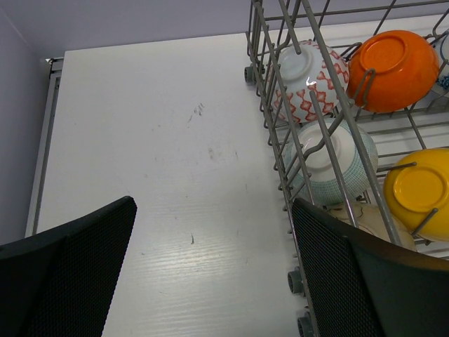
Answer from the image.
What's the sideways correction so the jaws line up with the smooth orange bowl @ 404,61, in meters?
right by 0.227 meters

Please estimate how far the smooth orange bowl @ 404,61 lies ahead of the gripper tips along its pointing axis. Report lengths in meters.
about 0.239 meters

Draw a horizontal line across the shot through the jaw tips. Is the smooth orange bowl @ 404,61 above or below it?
above

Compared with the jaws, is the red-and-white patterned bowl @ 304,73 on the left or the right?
right

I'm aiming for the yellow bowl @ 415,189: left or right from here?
right

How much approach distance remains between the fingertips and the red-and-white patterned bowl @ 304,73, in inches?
about 8.9 inches

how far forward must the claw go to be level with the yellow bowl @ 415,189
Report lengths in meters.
about 0.093 meters

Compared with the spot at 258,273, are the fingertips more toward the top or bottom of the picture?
top

